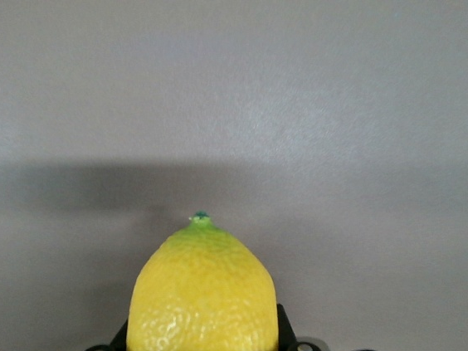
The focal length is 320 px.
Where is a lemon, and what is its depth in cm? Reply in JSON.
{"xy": [202, 340], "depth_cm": 9.9}
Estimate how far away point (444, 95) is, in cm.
18.3
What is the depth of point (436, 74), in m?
0.182
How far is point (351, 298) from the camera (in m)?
0.196
